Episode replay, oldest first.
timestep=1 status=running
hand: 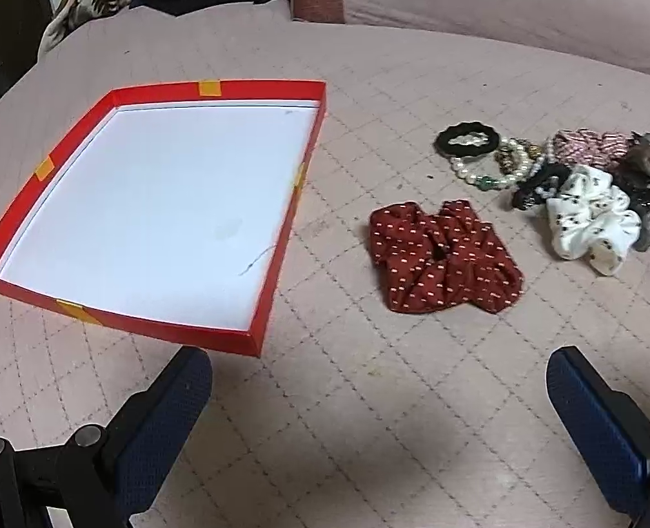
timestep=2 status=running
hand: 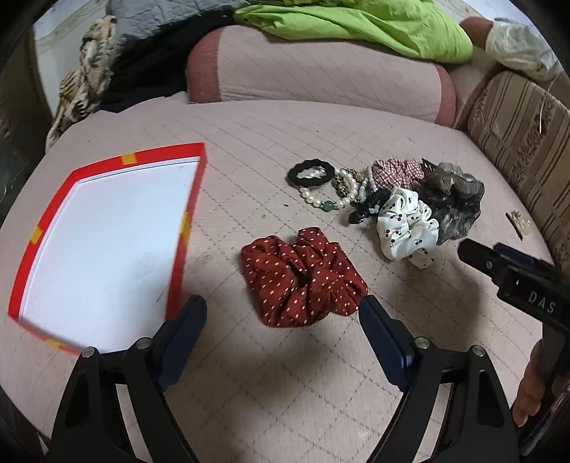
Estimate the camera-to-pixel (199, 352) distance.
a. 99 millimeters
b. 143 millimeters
b
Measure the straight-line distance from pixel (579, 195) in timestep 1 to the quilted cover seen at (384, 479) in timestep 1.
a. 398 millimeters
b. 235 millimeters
b
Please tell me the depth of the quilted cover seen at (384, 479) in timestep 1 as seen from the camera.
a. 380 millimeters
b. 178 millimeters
b
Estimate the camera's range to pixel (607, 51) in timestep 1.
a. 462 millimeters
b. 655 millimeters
a
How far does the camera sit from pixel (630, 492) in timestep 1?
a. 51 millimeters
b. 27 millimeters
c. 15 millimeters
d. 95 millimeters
a
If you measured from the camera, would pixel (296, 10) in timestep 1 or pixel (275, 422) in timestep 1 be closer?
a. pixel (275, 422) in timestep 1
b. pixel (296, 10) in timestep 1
a
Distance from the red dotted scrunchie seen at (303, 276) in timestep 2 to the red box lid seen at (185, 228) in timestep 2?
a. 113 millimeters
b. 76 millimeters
a
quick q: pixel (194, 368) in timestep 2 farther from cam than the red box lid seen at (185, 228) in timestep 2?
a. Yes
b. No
b
